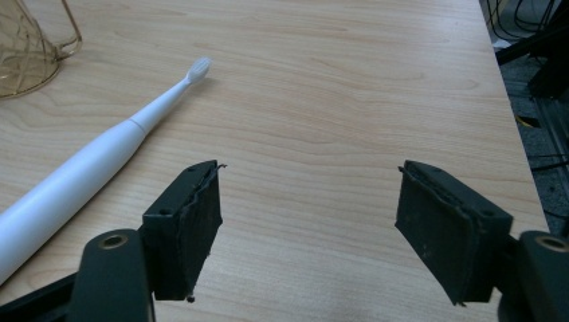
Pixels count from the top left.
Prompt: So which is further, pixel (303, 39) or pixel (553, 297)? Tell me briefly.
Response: Pixel (303, 39), I'd say.

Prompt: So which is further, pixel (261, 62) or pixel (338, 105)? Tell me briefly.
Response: Pixel (261, 62), I'd say.

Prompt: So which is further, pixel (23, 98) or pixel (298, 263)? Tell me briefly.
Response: Pixel (23, 98), I'd say.

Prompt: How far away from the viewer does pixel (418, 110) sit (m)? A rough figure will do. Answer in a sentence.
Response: I'd say 0.22 m.

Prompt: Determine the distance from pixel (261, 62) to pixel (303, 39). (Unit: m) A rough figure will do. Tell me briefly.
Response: About 0.05 m, straight-line.

